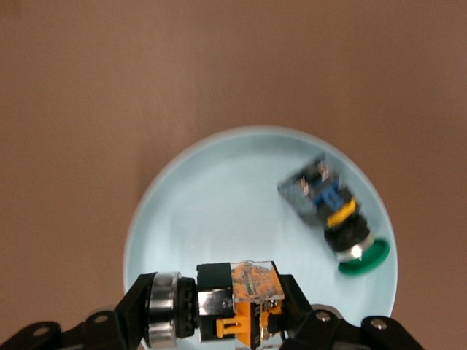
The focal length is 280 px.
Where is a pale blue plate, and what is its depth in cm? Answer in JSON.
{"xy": [213, 208], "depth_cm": 20.6}
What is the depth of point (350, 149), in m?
0.223
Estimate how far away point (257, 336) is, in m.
0.122
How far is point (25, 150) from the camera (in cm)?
19.9
